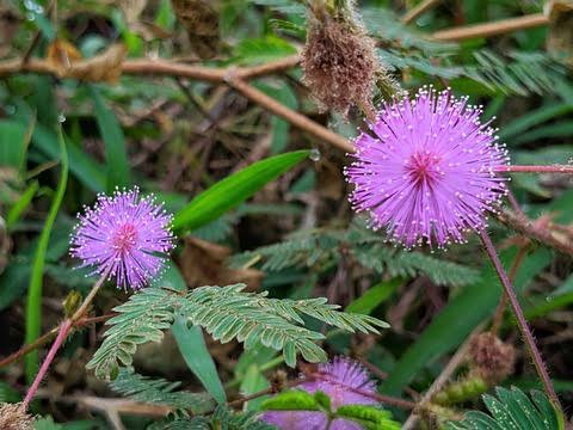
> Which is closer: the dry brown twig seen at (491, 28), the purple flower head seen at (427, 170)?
purple flower head
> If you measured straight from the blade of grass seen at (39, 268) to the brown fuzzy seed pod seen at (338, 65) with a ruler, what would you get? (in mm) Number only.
59
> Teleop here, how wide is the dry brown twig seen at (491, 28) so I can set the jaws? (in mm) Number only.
2
